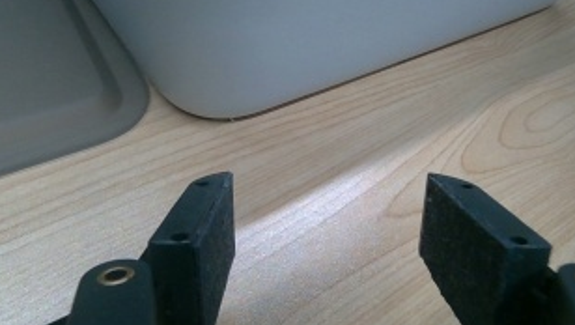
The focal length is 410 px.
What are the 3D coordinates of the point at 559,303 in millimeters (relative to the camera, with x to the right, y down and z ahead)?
(43, 22, 62)

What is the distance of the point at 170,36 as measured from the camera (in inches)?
5.24

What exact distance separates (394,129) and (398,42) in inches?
1.77

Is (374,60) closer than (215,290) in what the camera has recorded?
No

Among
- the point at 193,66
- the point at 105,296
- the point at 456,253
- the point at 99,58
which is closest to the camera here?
the point at 105,296

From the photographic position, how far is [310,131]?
168mm

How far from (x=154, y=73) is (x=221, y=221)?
93mm

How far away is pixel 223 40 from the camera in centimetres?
13.1

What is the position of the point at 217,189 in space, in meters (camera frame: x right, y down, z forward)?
(-0.015, 0.006, 0.089)

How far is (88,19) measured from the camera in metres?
0.19

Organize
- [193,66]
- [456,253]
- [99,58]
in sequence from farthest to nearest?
[99,58], [193,66], [456,253]

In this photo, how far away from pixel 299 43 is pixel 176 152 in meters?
0.06

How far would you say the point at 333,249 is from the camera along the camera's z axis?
13.3cm

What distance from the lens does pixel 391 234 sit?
0.462 ft

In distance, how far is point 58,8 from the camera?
192 millimetres

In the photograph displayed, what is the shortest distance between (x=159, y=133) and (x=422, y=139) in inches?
4.31

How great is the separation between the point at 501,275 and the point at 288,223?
0.08 m

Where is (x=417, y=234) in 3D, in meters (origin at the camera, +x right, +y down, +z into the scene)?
(0.046, 0.026, 0.143)

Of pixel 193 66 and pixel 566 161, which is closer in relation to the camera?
pixel 193 66

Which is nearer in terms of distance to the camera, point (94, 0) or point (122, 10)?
point (122, 10)

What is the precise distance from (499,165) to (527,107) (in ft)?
0.17

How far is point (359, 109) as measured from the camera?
0.598 feet

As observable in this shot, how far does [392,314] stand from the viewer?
0.399ft
